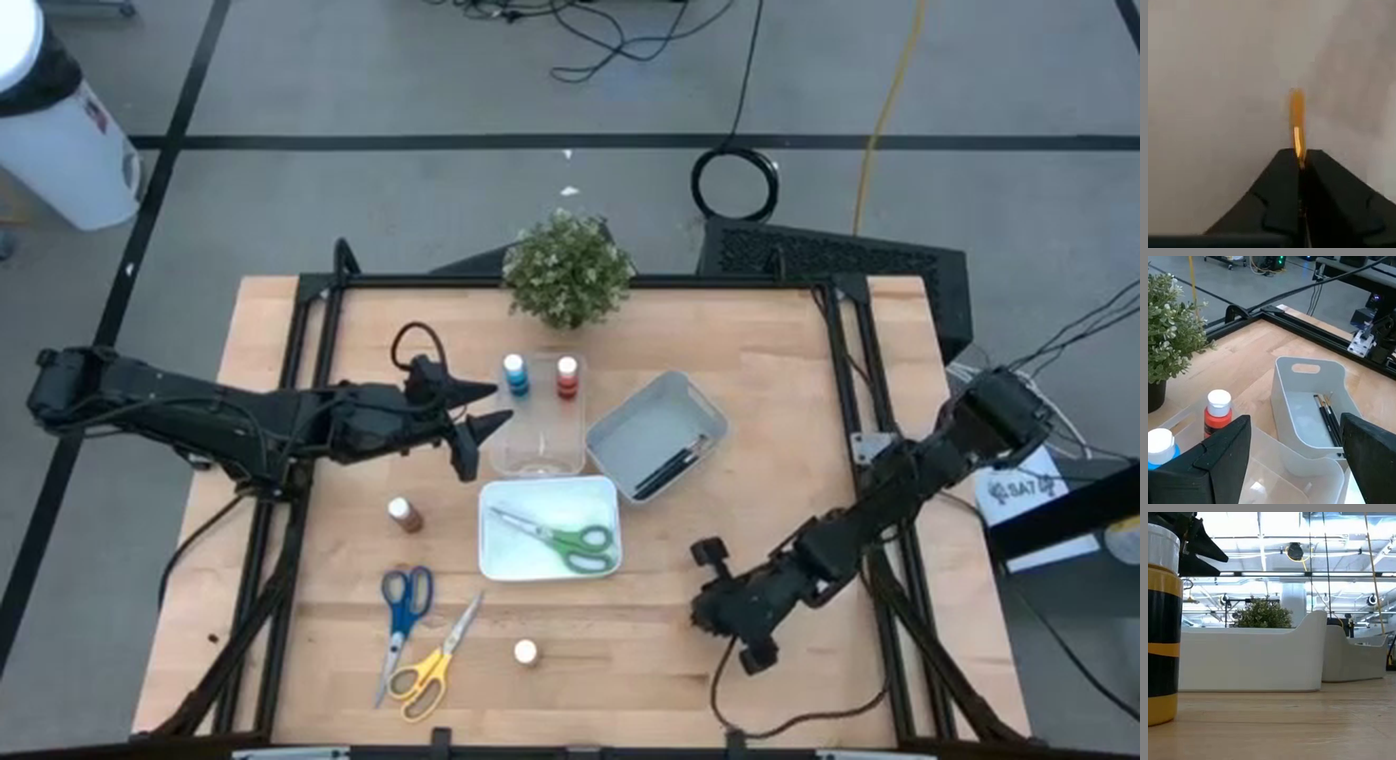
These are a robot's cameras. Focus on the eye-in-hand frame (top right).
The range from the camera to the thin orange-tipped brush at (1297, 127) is 99 mm.
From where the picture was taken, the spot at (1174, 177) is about 95 mm away.
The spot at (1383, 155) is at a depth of 99 mm.
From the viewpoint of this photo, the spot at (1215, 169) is 96 mm away.
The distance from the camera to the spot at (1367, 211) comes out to 68 mm.
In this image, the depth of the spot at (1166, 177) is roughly 95 mm.
